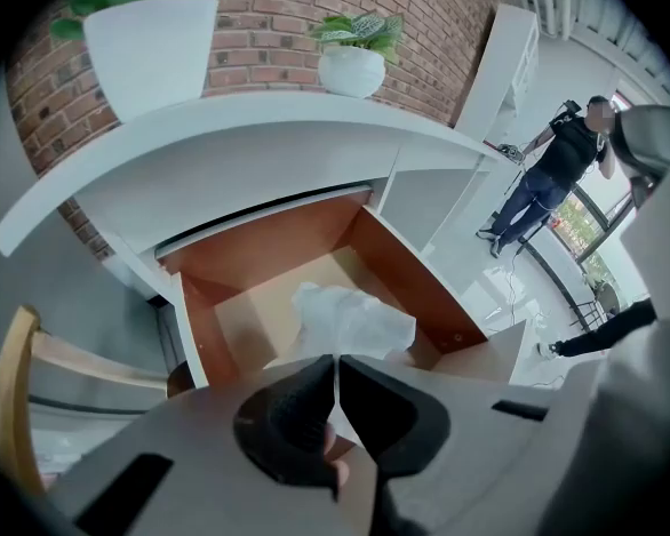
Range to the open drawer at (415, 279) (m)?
0.248 m or so.
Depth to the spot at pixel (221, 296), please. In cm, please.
Roughly 23.5 cm from the viewpoint.
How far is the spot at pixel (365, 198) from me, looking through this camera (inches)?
10.6 in, roughly.
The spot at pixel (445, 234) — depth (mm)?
The camera is 1357 mm from the spot at pixel (445, 234).
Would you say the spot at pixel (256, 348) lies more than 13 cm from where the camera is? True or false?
true
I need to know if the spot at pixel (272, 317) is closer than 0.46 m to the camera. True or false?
true
